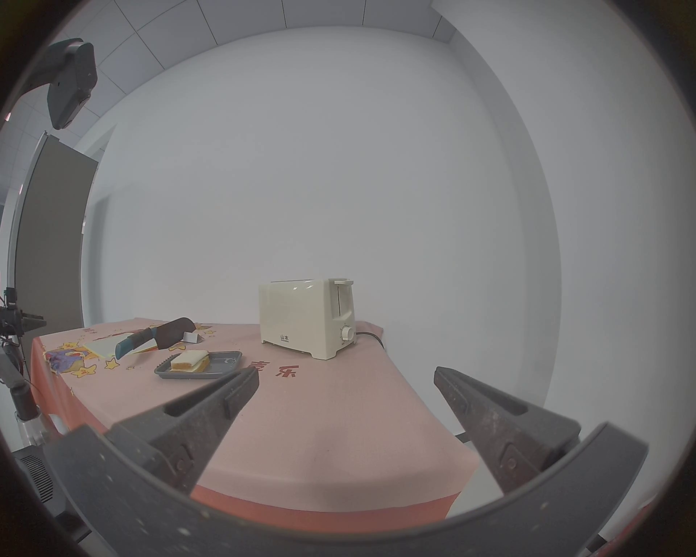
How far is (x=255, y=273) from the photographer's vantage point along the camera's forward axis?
0.667 metres

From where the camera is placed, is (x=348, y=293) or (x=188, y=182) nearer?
(x=348, y=293)

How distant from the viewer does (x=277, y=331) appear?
41.9cm

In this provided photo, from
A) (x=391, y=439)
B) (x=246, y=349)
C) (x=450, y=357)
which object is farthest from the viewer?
(x=450, y=357)

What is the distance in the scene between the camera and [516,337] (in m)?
0.644

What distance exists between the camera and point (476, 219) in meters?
0.652

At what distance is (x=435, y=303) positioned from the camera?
654mm

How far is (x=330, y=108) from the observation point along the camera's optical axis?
0.666 m

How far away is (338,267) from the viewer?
661 millimetres

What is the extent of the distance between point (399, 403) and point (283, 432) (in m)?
0.147

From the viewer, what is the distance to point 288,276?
2.169 feet

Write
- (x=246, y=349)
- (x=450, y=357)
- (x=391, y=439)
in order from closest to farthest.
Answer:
(x=391, y=439)
(x=246, y=349)
(x=450, y=357)

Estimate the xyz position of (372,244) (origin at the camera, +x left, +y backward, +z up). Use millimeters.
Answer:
(-89, -659, 122)

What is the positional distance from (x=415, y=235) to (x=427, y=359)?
470 mm

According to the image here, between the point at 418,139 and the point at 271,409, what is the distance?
3.202 ft

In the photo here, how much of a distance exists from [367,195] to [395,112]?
46.5 centimetres

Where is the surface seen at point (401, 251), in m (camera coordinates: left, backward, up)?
(-0.195, -0.657, 0.099)

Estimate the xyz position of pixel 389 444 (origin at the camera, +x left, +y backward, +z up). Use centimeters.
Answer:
(-4.2, -14.9, -16.7)

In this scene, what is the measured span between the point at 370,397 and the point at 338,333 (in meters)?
0.165

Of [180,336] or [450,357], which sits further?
[450,357]

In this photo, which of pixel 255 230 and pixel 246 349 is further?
pixel 255 230

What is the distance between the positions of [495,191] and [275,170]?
947 millimetres

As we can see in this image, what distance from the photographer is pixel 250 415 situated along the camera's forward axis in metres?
0.186
